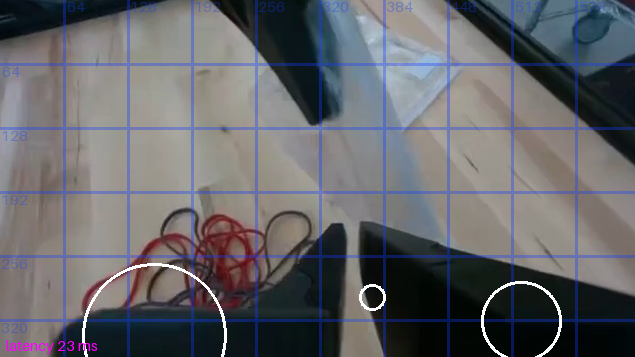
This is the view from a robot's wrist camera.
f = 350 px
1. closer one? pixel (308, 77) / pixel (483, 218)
pixel (308, 77)
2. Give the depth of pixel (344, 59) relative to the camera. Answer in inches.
approx. 4.0 inches
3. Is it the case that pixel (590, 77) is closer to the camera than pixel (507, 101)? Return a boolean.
false
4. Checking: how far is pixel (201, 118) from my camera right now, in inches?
approx. 13.7 inches
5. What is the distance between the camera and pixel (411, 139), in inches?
approx. 12.7 inches
